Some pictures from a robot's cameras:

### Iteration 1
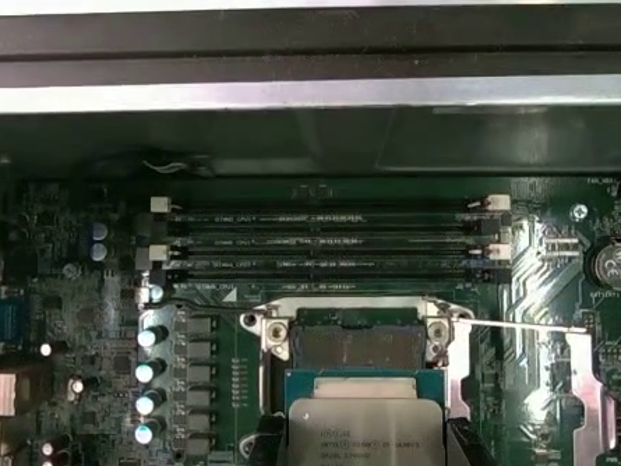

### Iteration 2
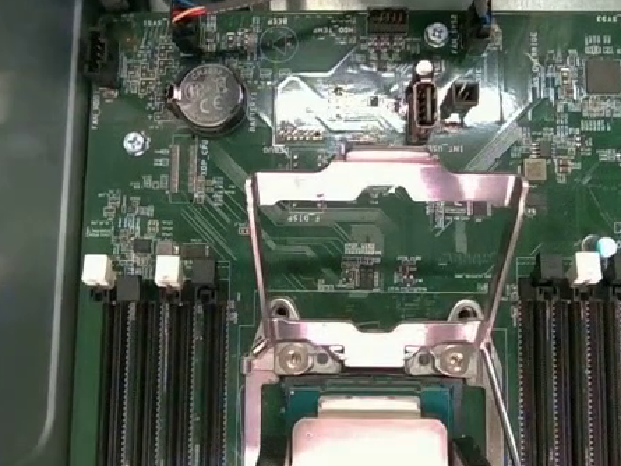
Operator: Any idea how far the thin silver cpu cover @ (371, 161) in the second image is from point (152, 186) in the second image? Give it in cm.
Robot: 8.6 centimeters
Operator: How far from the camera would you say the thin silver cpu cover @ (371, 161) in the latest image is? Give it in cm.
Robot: Looks like 11.4 centimeters.

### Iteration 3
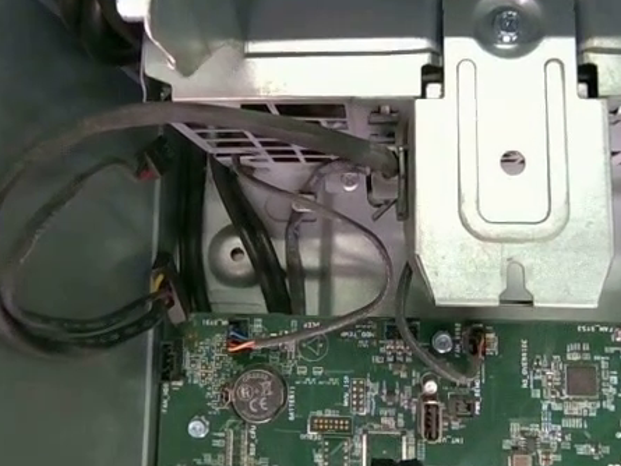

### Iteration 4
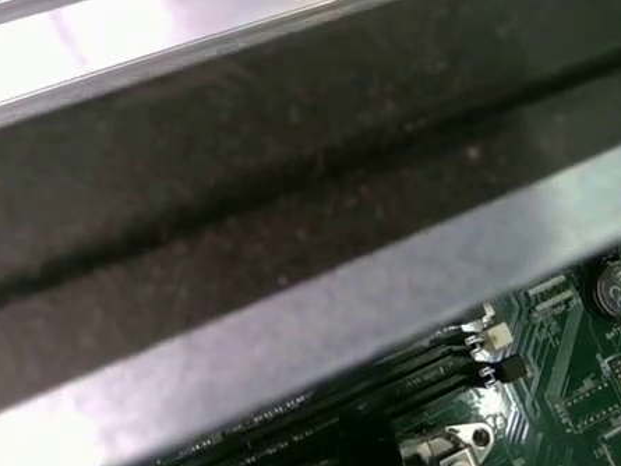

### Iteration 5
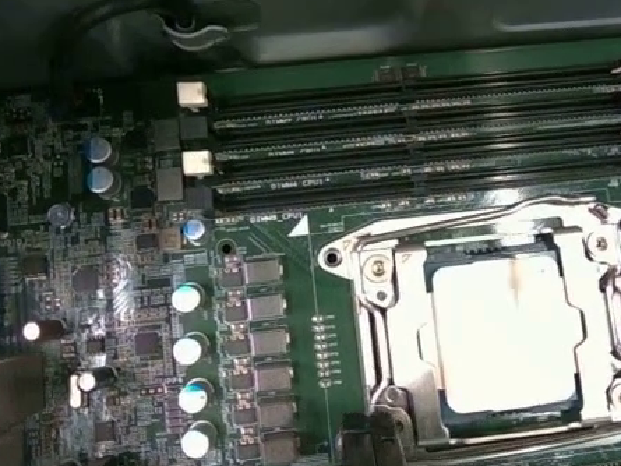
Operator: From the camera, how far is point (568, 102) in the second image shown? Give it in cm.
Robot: Close to 16.8 centimeters.
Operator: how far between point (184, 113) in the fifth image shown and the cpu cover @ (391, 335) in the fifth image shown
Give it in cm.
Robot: I get 8.8 centimeters.
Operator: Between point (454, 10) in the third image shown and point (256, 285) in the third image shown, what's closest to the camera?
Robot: Point (454, 10) in the third image shown, it seems.
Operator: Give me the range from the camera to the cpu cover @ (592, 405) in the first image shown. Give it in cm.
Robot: The cpu cover @ (592, 405) in the first image shown sits about 18.7 centimeters away.
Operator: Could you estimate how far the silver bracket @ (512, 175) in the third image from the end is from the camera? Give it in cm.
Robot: Roughly 13.5 centimeters.
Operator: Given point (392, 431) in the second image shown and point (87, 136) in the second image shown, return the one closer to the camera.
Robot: Point (392, 431) in the second image shown is nearer the lens.
